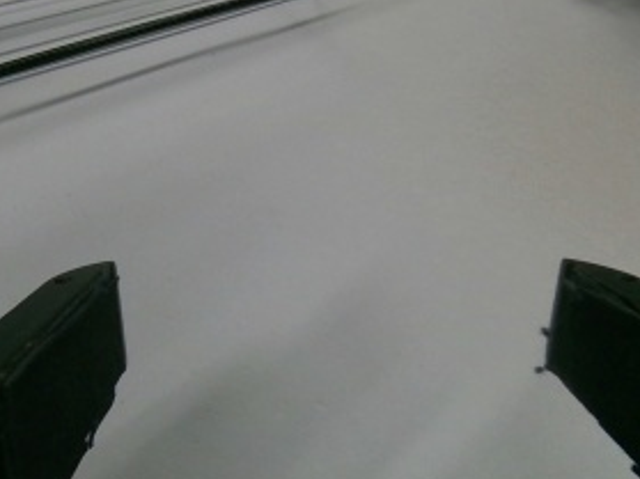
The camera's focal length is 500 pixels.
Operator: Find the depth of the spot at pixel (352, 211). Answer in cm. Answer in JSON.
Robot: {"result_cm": 18.4}
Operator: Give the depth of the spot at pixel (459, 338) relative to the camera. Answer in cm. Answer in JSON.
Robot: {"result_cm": 15.9}
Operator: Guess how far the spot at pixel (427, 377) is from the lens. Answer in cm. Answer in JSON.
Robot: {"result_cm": 14.9}
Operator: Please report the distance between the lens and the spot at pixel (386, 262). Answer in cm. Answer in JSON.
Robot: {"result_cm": 17.2}
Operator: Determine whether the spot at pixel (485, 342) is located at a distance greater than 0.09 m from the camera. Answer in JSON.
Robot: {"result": true}
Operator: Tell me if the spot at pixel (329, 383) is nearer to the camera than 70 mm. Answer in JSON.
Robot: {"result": false}
